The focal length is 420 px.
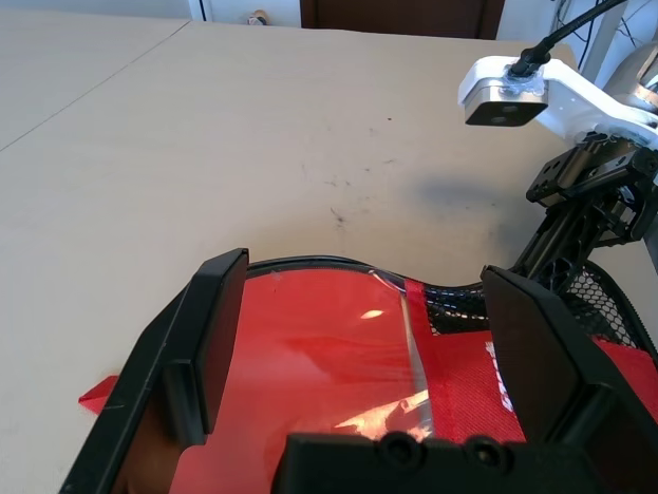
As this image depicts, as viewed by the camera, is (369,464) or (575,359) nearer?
(369,464)

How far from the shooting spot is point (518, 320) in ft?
0.34

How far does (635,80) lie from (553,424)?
0.25 metres

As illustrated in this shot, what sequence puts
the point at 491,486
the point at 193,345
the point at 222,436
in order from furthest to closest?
1. the point at 222,436
2. the point at 193,345
3. the point at 491,486

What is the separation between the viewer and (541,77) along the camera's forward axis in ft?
0.81

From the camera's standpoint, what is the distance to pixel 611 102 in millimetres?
236

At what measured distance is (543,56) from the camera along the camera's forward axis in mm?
233

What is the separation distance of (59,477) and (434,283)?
9.32 inches

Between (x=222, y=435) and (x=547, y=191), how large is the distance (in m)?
0.23

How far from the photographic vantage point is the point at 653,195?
0.22 m

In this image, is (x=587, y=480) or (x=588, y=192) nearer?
(x=587, y=480)

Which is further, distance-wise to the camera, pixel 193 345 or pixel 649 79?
pixel 649 79

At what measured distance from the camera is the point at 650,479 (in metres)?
0.07

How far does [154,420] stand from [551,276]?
22.5cm

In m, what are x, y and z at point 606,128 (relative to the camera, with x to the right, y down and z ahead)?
(0.162, -0.069, 0.241)

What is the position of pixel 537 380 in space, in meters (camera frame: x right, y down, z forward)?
(0.047, 0.030, 0.092)

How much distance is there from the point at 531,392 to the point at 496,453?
41mm

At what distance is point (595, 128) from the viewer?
24.7 cm

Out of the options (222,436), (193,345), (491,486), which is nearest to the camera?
(491,486)

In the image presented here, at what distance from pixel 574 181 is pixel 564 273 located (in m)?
0.05

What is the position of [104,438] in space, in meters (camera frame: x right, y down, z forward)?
(-0.034, 0.029, 0.062)

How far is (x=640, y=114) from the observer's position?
9.10 inches

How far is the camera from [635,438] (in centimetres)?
6.9
